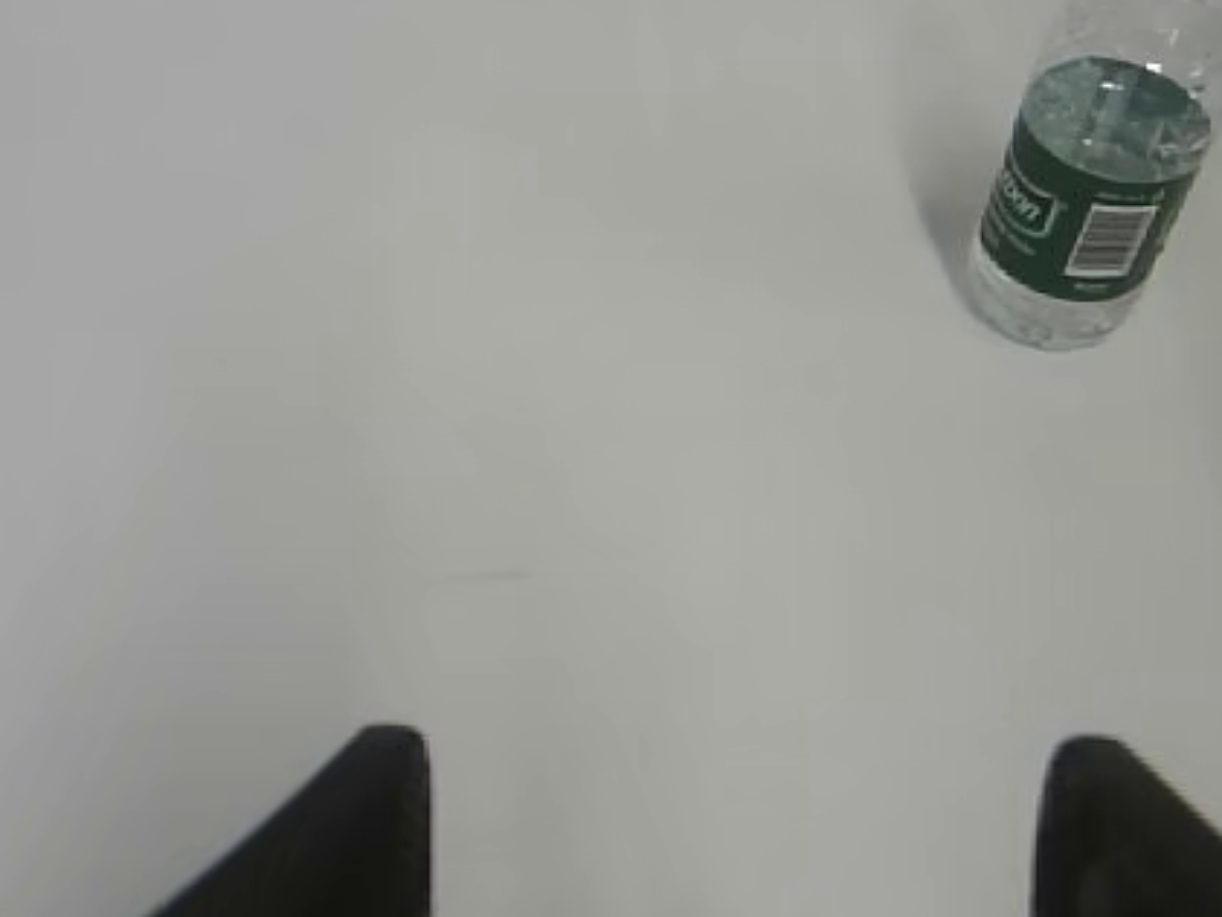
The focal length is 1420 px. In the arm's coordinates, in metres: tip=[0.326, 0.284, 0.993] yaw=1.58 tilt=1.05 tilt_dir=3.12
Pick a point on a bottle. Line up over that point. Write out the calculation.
Bottle: pixel (1107, 123)
Going straight down, the gripper lands: below the image
Offset right in the image ~ 0.108 m
Offset up in the image ~ 0.260 m
Image right, in the arm's axes = (cos(yaw), sin(yaw)) = (cos(1.58), sin(1.58)) = (-0.009, 1.000)
Image up, in the arm's axes = (-sin(yaw), cos(yaw)) = (-1.000, -0.009)
Move = offset right * image right + offset up * image up = 0.108 * (-0.009, 1.000) + 0.260 * (-1.000, -0.009) = (-0.261, 0.106) m
New position = tip + move = (0.326, 0.284) + (-0.261, 0.106) = (0.065, 0.390) m
Distance to move = sqrt((-0.261)**2 + 0.106**2) = 0.282 m
Lined up before moving (within 0.02 m)? 0.282 >= 0.02, so no
